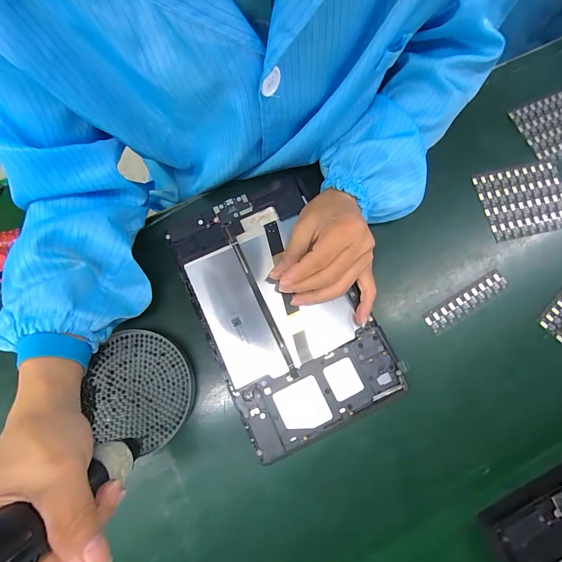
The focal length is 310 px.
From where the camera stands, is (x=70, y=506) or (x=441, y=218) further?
(x=441, y=218)

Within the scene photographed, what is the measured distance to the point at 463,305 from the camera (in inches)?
13.20

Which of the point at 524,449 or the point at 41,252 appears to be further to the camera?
the point at 524,449

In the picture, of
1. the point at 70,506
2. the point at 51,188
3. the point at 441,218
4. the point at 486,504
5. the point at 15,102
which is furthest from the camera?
the point at 441,218

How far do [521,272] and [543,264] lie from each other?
0.027m

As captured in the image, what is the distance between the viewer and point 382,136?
0.306 meters

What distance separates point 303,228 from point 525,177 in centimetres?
29.0

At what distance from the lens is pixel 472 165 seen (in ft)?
1.239

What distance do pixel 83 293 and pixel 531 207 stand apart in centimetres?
47.6

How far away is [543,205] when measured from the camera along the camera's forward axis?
1.203 feet

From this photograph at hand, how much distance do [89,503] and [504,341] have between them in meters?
0.385

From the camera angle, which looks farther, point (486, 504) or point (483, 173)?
point (483, 173)

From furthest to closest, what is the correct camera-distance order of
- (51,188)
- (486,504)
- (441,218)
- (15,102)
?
(441,218) > (486,504) > (51,188) > (15,102)

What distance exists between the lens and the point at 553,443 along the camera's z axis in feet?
0.995

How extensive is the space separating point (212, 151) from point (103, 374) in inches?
9.66

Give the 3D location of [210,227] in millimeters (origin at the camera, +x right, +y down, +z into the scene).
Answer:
(-73, -56, 325)

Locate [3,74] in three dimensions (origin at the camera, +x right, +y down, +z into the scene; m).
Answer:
(-0.190, -0.142, 0.212)

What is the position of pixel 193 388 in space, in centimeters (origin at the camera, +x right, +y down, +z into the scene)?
(-8.8, 10.7, 31.2)

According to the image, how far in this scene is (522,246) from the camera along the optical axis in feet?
1.163

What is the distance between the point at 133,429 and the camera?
0.298 metres

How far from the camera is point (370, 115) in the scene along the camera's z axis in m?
0.321

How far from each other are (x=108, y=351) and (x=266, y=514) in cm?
21.7

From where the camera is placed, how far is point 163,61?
0.209m
